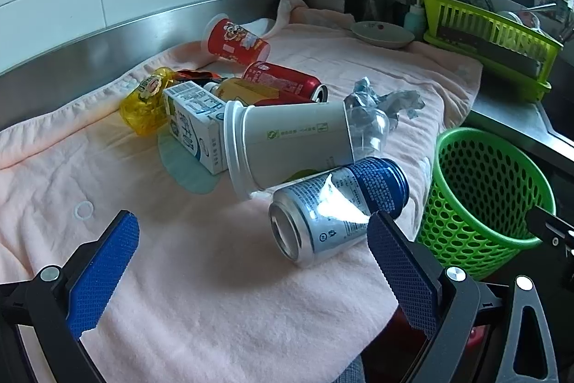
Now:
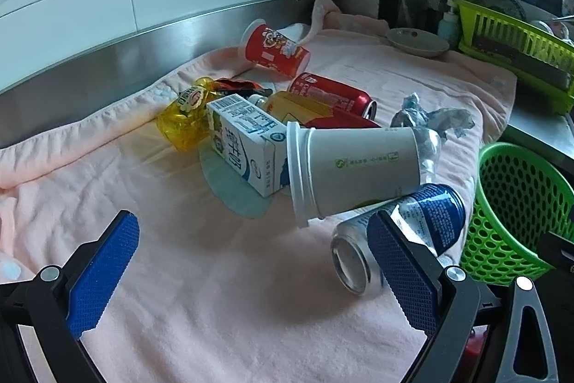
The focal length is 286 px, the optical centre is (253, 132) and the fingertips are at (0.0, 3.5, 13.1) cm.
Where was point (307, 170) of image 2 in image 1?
[242, 142]
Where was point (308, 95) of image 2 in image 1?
[260, 81]
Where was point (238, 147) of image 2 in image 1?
[189, 128]
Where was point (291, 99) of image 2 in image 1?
[242, 84]
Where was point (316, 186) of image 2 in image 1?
[250, 157]
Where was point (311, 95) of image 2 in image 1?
[263, 81]
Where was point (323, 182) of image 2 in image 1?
[257, 153]
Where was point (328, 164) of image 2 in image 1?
[261, 136]
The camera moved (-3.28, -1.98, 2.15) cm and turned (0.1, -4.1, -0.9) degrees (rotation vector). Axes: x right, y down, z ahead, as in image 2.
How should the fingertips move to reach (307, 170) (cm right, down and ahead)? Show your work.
In image 1: (242, 142)
Lens distortion: small
Without the rotation = (242, 142) rotated by (-0.1, 4.1, 0.9) degrees = (262, 142)
Disparity in x = 262 - 307 = -45 px
Pixels from centre = 262 - 253 = 9 px
Depth = (focal length * move right - pixels from centre * move ahead) / disparity = (286 * (-3.28) - 9 * 2.15) / (-45) = (-938.08 - 19.35) / (-45) = -957.43 / (-45) = 21.3 cm
Right of the camera = (x - centre x) * depth / focal length = (307 - 253) * 21.3 / 286 = 4.0 cm
Down from the camera = (y - centre y) * depth / focal length = (170 - 132) * 21.3 / 286 = 2.8 cm
From the fingertips = (right, down, depth) - fingertips = (4.0, 2.8, 21.3) - (0.0, 3.5, 13.1) = (4.0, -0.7, 8.2) cm
Is that point where the fingertips would close? no
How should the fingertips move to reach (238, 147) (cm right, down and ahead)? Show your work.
In image 1: (189, 128)
Lens distortion: small
Without the rotation = (189, 128) rotated by (-0.1, 4.1, 0.9) degrees = (210, 128)
Disparity in x = 210 - 238 = -28 px
Pixels from centre = 210 - 253 = -43 px
Depth = (focal length * move right - pixels from centre * move ahead) / disparity = (286 * (-3.28) - (-43) * 2.15) / (-28) = (-938.08 - (-92.45)) / (-28) = -845.63 / (-28) = 30.2 cm
Right of the camera = (x - centre x) * depth / focal length = (238 - 253) * 30.2 / 286 = -1.6 cm
Down from the camera = (y - centre y) * depth / focal length = (147 - 132) * 30.2 / 286 = 1.6 cm
From the fingertips = (right, down, depth) - fingertips = (-1.6, 1.6, 30.2) - (0.0, 3.5, 13.1) = (-1.6, -1.9, 17.1) cm
Is that point where the fingertips would close? no
